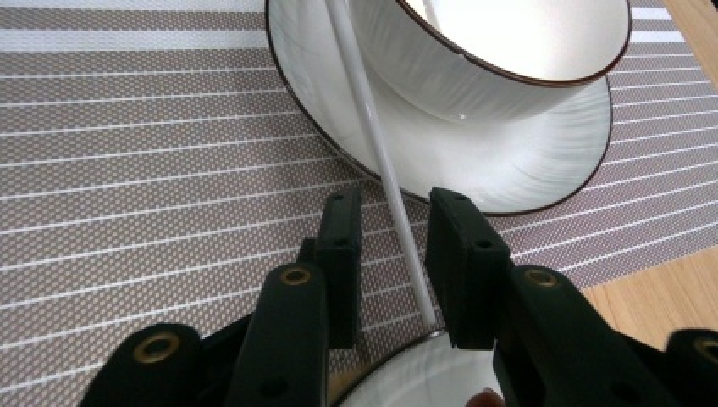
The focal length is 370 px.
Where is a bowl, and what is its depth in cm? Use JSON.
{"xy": [485, 65], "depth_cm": 11.4}
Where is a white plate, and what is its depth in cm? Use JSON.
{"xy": [517, 165], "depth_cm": 18.7}
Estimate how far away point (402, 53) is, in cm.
12.7
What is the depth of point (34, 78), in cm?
14.6
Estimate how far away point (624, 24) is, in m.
0.144
